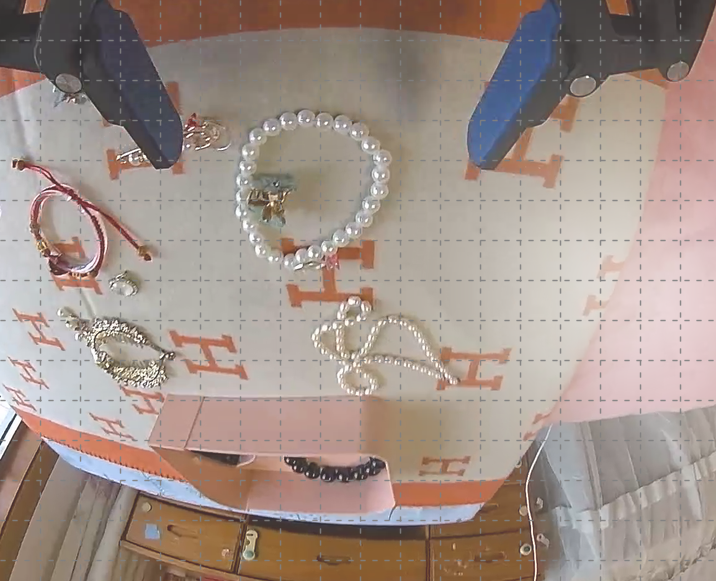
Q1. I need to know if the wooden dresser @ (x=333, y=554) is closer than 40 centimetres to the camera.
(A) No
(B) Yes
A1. A

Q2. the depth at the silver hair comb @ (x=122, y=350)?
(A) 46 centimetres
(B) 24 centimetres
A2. B

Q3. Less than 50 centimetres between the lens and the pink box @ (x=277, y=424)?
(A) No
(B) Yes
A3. B

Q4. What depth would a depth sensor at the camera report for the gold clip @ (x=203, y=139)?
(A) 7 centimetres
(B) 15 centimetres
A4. B

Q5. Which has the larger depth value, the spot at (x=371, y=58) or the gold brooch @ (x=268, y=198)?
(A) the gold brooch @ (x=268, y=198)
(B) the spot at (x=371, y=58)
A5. A

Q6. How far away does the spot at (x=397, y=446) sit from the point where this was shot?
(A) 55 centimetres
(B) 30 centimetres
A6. B

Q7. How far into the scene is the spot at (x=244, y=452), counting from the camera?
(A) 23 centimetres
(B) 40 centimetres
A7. A

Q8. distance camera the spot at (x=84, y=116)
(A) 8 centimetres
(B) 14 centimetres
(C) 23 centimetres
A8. B

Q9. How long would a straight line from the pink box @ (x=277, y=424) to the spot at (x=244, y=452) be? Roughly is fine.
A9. 3 centimetres

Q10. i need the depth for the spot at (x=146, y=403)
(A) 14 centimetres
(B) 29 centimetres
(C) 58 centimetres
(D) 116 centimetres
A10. B

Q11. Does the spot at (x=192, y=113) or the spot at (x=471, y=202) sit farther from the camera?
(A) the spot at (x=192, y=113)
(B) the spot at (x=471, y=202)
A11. B

